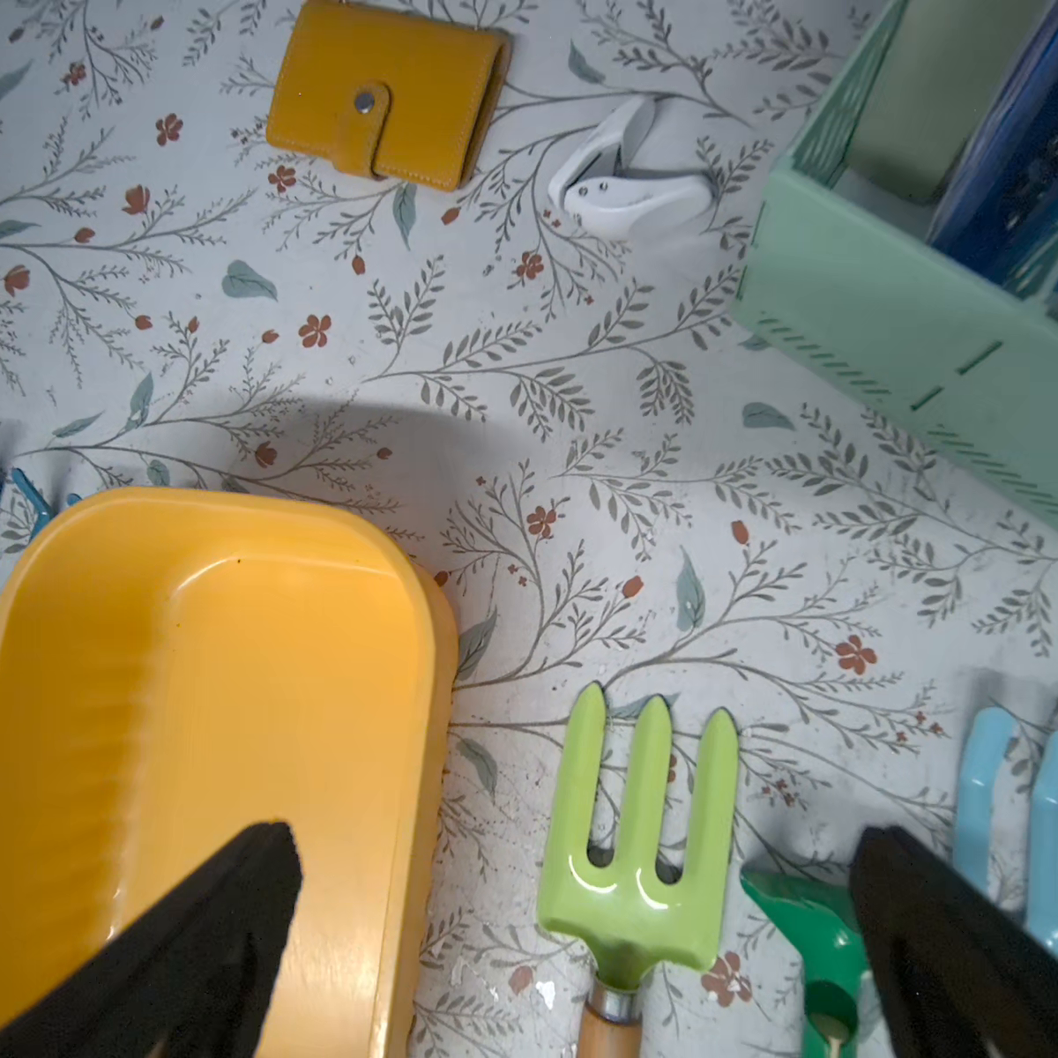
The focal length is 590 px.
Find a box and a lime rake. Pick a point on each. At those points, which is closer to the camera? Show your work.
Box: at (199, 695), depth ~ 26.7 cm
Lime rake: at (641, 878), depth ~ 23.4 cm
Compare the depths: 23.4 < 26.7
Answer: lime rake
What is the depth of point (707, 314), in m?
0.272
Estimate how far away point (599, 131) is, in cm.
26.5
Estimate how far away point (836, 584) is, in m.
0.249
